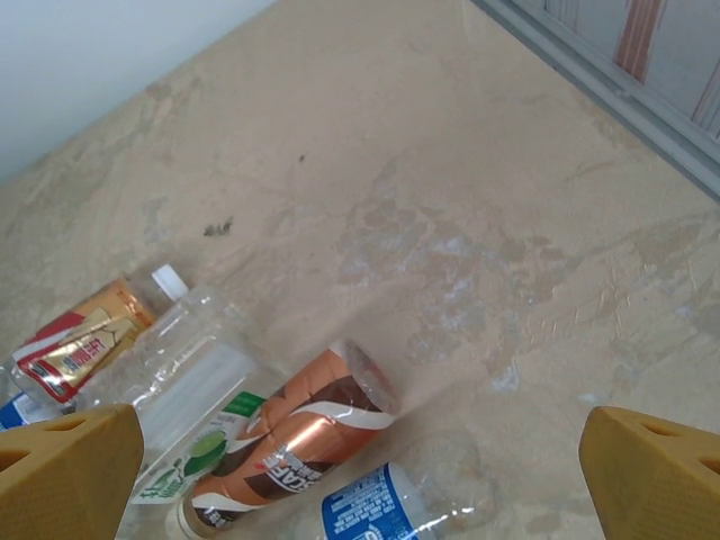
If the gripper swept sideways toward the green-and-white label seen at <171, 480>, which of its sides, right or left, would the gripper reach last, as seen from the camera? left
Is the blue label seen at <366, 511>'s pixel column index in the image lower than the green-and-white label seen at <171, 480>'s? no
